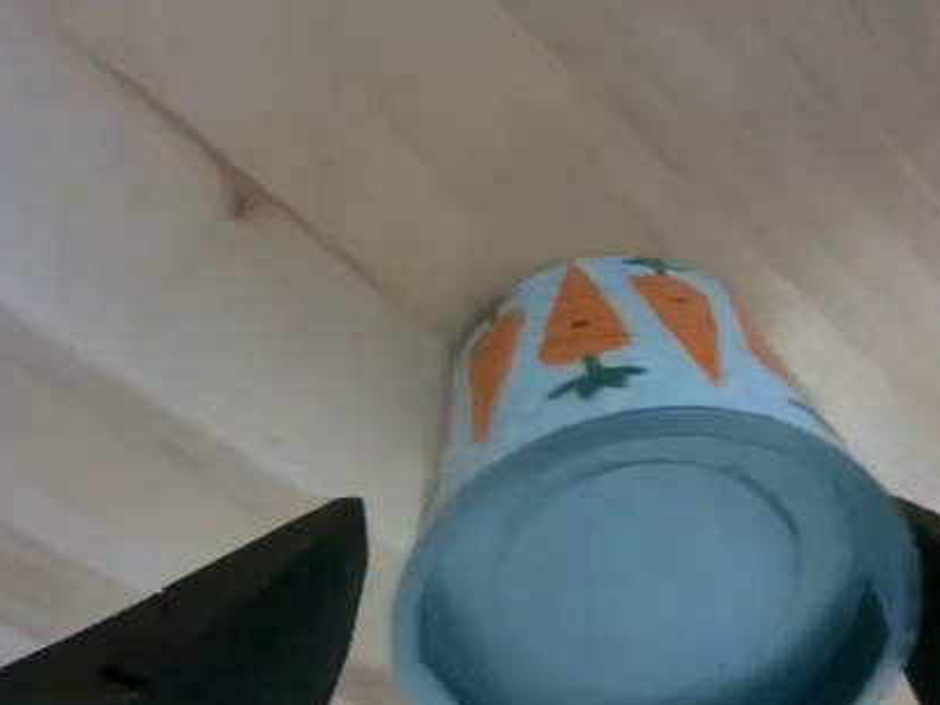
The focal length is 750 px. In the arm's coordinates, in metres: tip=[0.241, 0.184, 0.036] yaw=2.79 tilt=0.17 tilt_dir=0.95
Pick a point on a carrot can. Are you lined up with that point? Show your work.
Carrot can: pixel (653, 554)
Going straight down, the gripper lands at: (635, 539)
Error right in the picture ≈ 0.002 m
Error up in the picture ≈ 0.005 m
Picture right, in the arm's axes = (cos(yaw), sin(yaw)) = (cos(2.79), sin(2.79)) = (-0.939, 0.344)
Picture up, in the arm's axes = (-sin(yaw), cos(yaw)) = (-0.344, -0.939)
Move = error right × picture right + error up × picture up = 0.002 × (-0.939, 0.344) + 0.005 × (-0.344, -0.939) = (-0.004, -0.004) m
Goal = tip + move = (0.241, 0.184) + (-0.004, -0.004) = (0.237, 0.180) m
Length of the move = √((-0.004)² + (-0.004)²) = 0.006 m
Lined up (within 0.02 m)? 0.006 < 0.02, so yes
